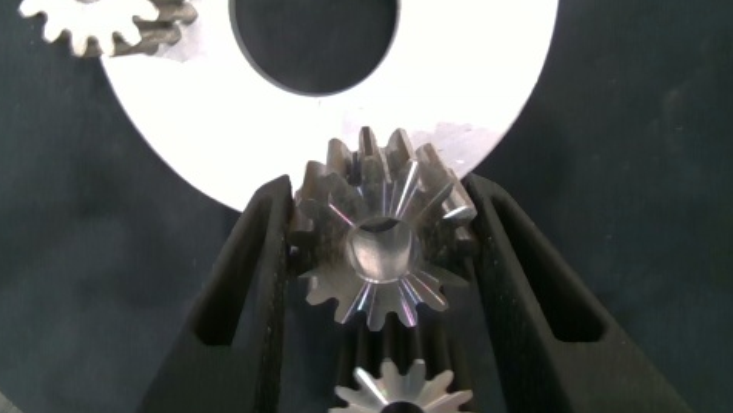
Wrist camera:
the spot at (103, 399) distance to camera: 205 millimetres
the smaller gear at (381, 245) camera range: 106 millimetres
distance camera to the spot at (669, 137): 160 millimetres
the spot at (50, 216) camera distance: 177 millimetres
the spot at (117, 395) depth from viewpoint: 205 millimetres
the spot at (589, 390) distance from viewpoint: 71 millimetres
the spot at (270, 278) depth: 88 millimetres
